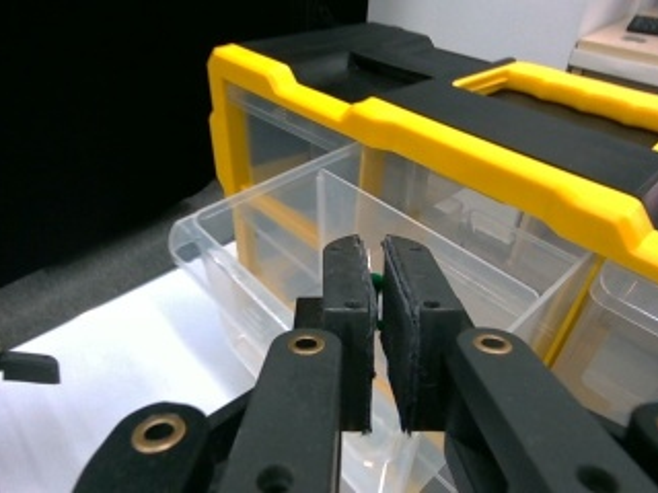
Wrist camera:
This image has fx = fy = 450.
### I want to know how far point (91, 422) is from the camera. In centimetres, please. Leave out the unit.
41.4

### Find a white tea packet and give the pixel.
No white tea packet in view.

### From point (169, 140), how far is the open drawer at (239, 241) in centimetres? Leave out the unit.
141.8

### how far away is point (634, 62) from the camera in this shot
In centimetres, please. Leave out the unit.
107.9

